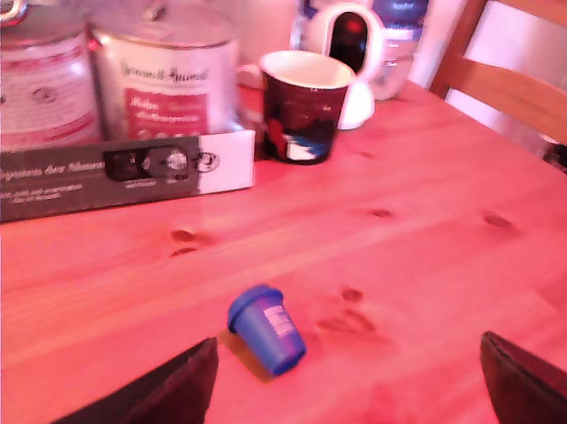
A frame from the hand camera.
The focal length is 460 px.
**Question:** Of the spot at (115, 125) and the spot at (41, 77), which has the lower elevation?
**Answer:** the spot at (115, 125)

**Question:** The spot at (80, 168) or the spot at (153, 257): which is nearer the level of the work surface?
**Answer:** the spot at (153, 257)

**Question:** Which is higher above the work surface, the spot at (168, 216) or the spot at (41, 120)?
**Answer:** the spot at (41, 120)

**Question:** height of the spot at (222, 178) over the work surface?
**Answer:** 1.6 cm

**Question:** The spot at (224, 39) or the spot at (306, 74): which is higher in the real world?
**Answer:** the spot at (224, 39)

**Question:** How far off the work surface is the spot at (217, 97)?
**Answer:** 8.0 cm

